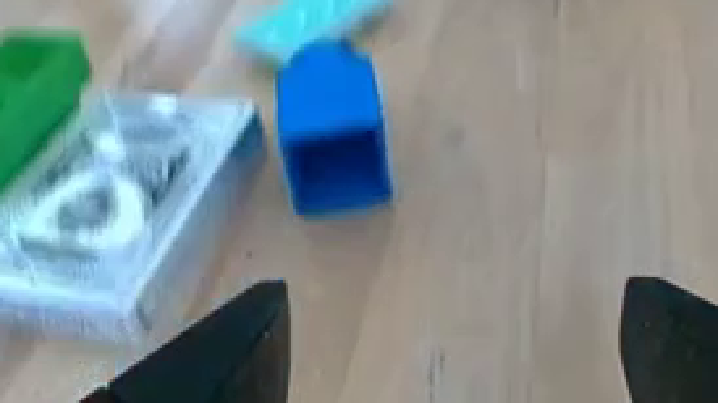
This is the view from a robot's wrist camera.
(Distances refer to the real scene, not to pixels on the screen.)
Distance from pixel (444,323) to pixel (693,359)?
14.8 centimeters
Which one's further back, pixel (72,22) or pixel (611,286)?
pixel (72,22)
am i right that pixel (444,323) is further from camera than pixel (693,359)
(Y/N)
Y
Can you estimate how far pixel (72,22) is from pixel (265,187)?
16.1 centimeters
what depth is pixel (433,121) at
29.4 centimeters
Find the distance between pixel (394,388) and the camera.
21.8 centimeters
